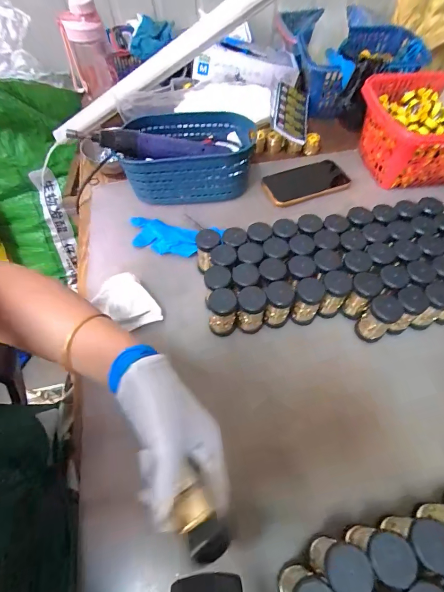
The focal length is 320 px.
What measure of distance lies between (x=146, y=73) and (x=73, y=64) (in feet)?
0.530

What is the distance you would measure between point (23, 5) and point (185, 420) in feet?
2.707

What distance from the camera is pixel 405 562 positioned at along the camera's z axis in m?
0.241

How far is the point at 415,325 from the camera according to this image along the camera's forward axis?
0.418 m

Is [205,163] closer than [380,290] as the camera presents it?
No

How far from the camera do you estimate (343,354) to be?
1.367 feet

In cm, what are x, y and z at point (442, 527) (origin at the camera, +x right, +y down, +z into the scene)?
(17.5, 18.4, 25.2)

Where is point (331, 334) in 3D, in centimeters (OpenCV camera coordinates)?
(14.7, 5.1, 42.6)

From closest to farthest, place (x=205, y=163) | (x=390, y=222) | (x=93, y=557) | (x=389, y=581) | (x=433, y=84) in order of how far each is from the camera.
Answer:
(x=389, y=581)
(x=93, y=557)
(x=390, y=222)
(x=205, y=163)
(x=433, y=84)

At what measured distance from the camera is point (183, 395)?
27.0 centimetres

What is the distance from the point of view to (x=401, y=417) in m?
0.367

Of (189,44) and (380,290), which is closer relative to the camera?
(380,290)

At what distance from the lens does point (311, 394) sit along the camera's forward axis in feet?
1.282

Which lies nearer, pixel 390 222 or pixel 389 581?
pixel 389 581

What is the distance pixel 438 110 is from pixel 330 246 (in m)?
0.316

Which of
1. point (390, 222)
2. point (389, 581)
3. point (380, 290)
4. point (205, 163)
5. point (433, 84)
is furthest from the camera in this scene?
point (433, 84)

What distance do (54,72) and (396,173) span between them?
73.3 cm

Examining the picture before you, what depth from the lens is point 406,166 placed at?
1.702 ft

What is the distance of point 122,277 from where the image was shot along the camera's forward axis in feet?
1.432

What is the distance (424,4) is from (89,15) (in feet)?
2.266

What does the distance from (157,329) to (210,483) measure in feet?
0.712

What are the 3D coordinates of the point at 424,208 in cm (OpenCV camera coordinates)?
(28.9, -12.5, 45.3)

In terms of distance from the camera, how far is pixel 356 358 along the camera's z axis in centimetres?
41.5
